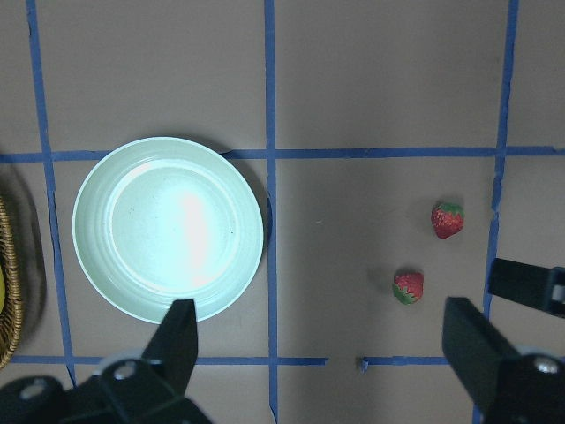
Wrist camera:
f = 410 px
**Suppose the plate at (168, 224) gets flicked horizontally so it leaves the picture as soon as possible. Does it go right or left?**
Left.

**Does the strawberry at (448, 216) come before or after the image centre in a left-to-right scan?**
After.

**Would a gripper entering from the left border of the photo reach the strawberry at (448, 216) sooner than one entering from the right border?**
No.

